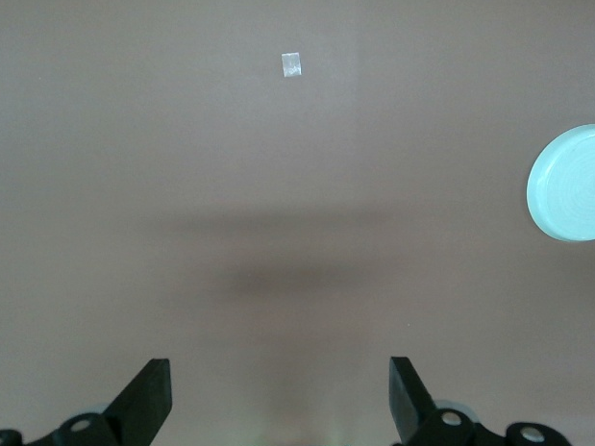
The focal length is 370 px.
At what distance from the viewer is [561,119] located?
53.4 centimetres

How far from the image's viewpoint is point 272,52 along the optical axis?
0.51m

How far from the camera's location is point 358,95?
0.52 m

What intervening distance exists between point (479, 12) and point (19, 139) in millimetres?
660

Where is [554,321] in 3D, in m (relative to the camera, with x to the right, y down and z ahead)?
(0.436, 0.167, 0.619)

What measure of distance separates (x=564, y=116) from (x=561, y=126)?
0.01 metres

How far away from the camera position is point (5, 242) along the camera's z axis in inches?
22.29

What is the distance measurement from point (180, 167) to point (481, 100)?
443 mm

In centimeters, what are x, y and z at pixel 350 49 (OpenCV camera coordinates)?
(7.2, -23.7, 50.6)

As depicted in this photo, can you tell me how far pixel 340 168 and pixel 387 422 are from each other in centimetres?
46.5

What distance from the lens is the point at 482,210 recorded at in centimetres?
56.7

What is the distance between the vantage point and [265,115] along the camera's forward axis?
526 mm

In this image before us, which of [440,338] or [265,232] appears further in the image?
[440,338]

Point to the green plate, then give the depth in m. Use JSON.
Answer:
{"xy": [571, 184], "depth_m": 0.538}

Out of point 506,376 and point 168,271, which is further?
point 506,376

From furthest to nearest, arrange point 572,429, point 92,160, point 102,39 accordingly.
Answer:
point 572,429
point 92,160
point 102,39

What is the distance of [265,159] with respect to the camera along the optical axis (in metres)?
0.54

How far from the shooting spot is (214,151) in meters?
0.54
